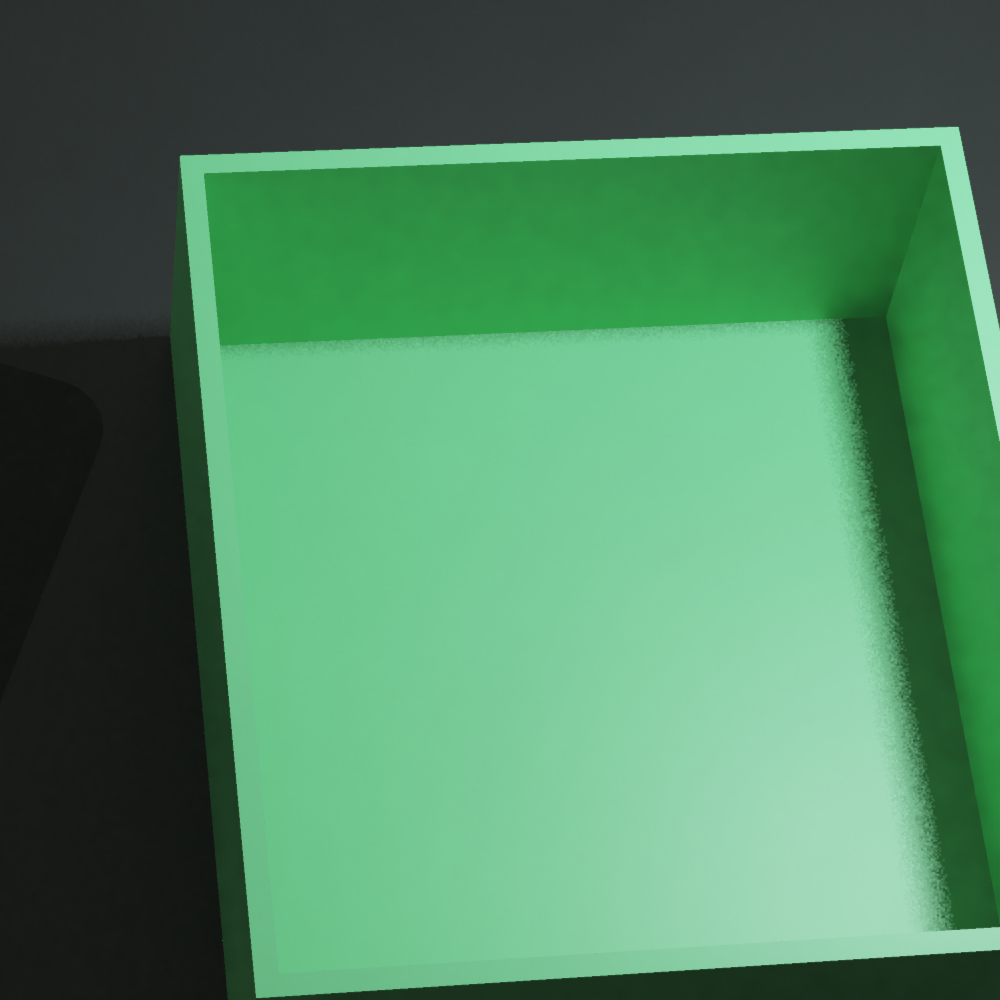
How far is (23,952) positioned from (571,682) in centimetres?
16.8

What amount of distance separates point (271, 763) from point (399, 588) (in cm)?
6.5

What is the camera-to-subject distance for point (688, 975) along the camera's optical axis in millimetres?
1023

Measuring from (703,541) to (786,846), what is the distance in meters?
0.10

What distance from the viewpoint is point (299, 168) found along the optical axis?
1.13 meters

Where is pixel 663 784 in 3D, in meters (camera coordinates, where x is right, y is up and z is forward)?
(0.044, -0.077, 1.142)

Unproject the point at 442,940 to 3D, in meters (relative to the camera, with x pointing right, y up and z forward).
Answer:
(-0.015, -0.116, 1.112)

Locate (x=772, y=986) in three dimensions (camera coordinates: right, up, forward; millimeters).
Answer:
(67, -119, 1035)

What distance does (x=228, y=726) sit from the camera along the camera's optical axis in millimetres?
1052

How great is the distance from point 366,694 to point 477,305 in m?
0.12

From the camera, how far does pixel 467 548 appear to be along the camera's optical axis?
1173 millimetres

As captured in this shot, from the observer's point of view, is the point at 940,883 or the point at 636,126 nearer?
the point at 940,883

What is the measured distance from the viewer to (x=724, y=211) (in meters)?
1.17

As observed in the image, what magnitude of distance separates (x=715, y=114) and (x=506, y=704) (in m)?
0.21

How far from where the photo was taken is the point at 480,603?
116.5cm

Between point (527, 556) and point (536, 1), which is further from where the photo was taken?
point (536, 1)

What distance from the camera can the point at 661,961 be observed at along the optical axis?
1.02 meters

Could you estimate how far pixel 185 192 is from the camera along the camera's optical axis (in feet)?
3.68

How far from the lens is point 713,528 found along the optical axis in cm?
118.4

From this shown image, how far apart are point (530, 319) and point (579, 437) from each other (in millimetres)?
38
